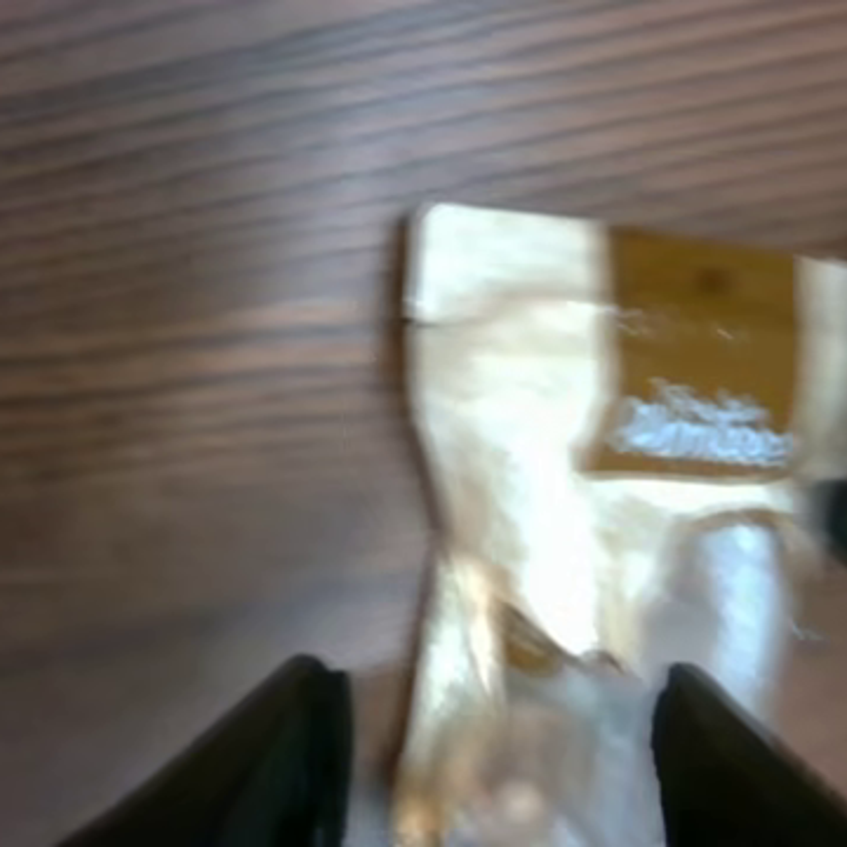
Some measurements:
quick check: the packet left or right of the tool tip Right
From this vantage point, how far off is the packet, in inches? Roughly is fine. Don't use digits. Seven inches
